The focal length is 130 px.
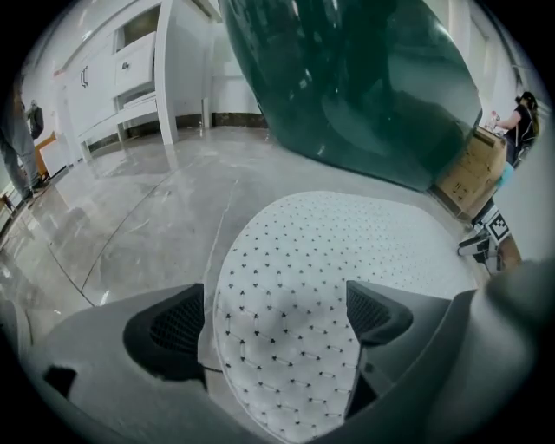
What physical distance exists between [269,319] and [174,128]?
72.5cm

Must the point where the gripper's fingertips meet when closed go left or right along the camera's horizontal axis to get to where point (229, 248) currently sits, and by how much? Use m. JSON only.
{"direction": "left", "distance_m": 0.064}

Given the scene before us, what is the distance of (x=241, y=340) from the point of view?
0.082 m

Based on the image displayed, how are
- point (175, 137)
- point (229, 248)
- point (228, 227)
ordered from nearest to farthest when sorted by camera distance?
point (229, 248)
point (228, 227)
point (175, 137)

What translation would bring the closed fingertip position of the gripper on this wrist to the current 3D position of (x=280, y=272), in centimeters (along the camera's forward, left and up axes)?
(1.9, 0.5, 0.1)

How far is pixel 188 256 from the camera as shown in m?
0.128

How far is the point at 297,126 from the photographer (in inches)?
12.99

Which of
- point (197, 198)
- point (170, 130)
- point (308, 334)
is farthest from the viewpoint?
point (170, 130)

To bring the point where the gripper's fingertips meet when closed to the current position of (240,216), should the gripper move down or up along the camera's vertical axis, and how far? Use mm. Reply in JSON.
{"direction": "up", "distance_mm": 61}

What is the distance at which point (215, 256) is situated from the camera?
0.442ft

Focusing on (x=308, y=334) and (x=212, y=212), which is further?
(x=212, y=212)

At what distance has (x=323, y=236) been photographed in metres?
0.169

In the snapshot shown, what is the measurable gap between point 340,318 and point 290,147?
0.467m

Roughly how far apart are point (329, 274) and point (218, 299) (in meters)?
0.115

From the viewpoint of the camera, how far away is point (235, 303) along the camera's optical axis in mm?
103

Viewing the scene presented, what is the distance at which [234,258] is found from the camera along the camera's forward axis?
133 mm

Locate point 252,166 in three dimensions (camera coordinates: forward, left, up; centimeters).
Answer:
(30.3, 6.2, 13.7)

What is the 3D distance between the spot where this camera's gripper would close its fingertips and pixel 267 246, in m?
0.050

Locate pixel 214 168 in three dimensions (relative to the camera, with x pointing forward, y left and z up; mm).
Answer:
(275, 148, 124)

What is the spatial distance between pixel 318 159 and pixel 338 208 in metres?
0.237

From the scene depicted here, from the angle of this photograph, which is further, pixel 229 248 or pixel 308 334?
pixel 229 248

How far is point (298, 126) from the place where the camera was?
328 millimetres

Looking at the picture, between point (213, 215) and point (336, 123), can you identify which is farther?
point (336, 123)

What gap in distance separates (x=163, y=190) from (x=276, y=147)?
380 mm

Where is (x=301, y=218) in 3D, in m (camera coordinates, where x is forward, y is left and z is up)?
(0.188, -0.034, 0.005)

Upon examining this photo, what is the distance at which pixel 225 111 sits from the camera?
2.147ft

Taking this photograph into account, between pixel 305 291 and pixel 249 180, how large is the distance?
0.218 metres
